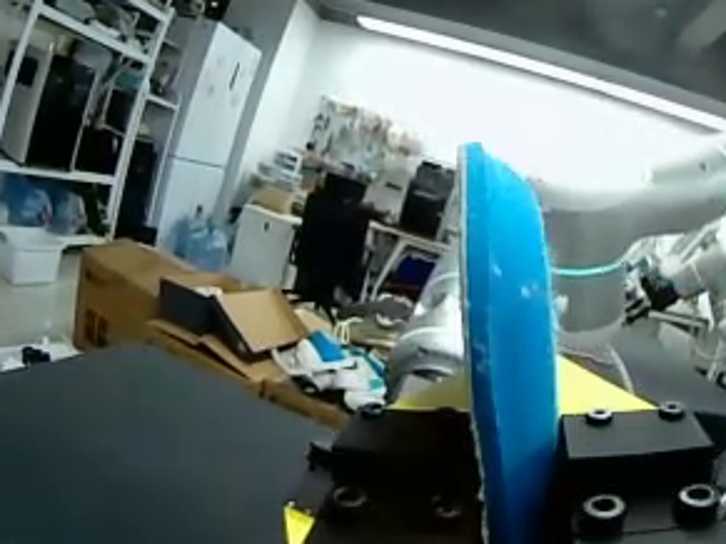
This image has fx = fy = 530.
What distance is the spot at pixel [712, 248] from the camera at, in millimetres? 1151 millimetres.
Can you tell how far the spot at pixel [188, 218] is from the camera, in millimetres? 4152 millimetres.
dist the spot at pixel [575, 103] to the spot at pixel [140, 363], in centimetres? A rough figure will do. 455 centimetres.
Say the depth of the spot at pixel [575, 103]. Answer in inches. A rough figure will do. 171 inches.
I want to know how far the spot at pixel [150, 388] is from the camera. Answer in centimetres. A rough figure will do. 70 centimetres.
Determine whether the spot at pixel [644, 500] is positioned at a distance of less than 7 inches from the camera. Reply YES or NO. YES.
